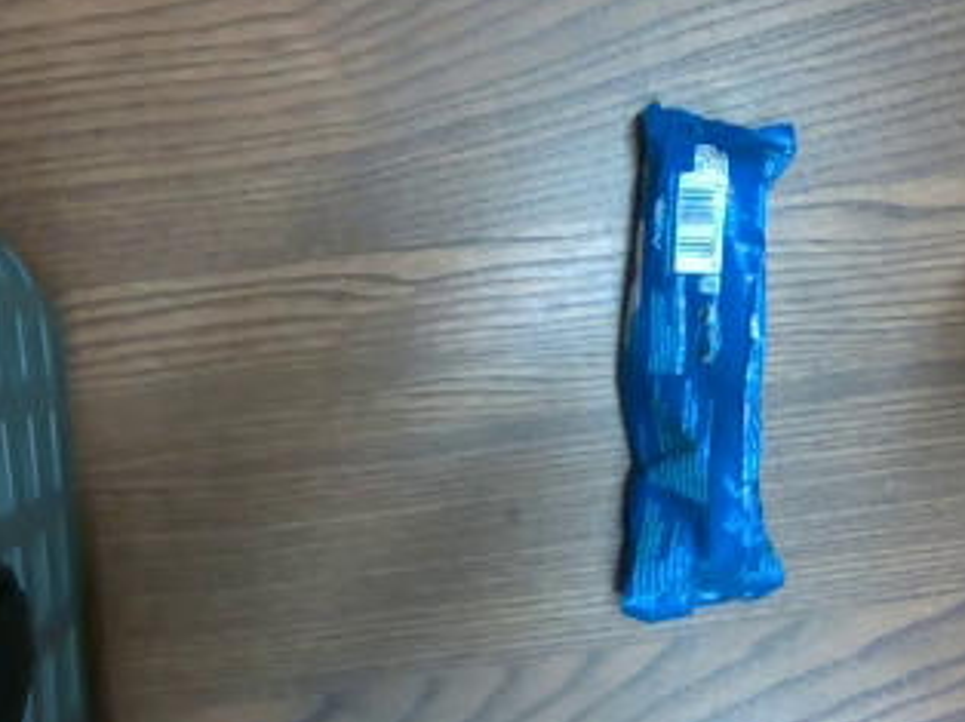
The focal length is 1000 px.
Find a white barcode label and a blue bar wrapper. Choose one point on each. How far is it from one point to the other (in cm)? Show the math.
White barcode label: at (699, 185), depth ≈ 37.0 cm
Blue bar wrapper: at (699, 557), depth ≈ 36.7 cm
Difference in the image plane ≈ 13.7 cm
Depth difference = 37.0 − 36.7 = 0.3 cm
Distance = √(difference in the image plane² + depth difference²) = √(13.7² + 0.3²) = 13.7 cm
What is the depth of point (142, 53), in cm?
38.8
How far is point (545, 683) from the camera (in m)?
0.383
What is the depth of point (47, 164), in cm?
38.4
